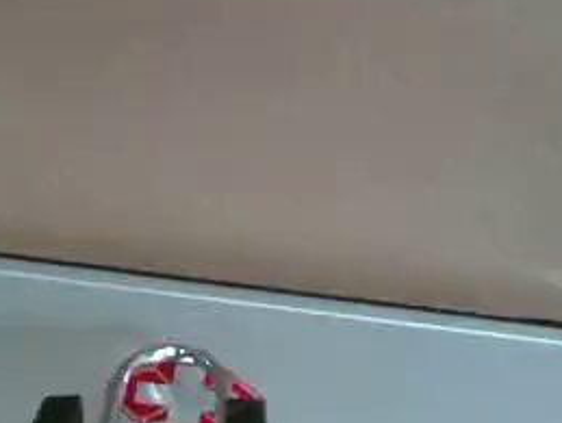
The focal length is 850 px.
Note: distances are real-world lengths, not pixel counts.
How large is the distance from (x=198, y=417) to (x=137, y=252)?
68mm

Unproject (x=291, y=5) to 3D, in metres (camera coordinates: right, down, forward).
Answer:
(0.002, -0.050, 0.203)

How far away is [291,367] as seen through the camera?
0.21 meters

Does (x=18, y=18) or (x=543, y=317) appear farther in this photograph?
(x=543, y=317)

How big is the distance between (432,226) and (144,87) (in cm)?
8.6

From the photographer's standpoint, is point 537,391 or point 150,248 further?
point 150,248

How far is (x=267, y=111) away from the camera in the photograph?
0.22 meters

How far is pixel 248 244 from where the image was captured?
23.4 cm

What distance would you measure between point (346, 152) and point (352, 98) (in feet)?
0.05

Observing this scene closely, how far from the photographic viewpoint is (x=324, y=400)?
197mm

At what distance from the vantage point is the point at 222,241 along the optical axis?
0.23 meters

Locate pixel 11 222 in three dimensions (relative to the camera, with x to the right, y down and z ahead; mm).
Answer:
(-76, 3, 231)

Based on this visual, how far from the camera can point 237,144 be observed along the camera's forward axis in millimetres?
220

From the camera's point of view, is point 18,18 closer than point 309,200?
Yes

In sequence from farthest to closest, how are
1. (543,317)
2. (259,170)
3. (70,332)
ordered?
(543,317) > (259,170) > (70,332)

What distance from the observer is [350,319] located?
22.8 centimetres

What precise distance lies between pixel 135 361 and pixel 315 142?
0.07 metres

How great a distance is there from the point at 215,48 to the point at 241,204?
0.145 ft

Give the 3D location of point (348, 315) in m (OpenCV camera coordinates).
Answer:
(0.017, 0.028, 0.230)

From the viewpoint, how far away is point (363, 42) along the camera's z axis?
0.21 m

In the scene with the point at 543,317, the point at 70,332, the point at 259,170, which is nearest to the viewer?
the point at 70,332

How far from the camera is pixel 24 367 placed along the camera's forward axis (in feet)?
0.62

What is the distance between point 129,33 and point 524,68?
9.8 cm
